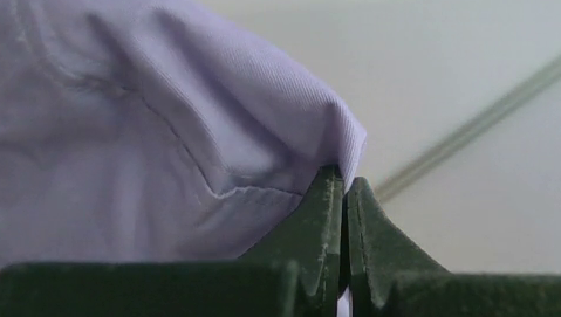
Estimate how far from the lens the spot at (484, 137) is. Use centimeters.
Approximately 96.4 cm.
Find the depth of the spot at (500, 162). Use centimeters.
Approximately 93.2 cm.
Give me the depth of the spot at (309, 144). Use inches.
Approximately 5.5 in.
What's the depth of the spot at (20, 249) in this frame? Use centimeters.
Approximately 16.7 cm.
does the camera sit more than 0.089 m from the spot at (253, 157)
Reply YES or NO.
YES.
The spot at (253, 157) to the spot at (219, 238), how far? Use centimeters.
Approximately 2.5 cm.
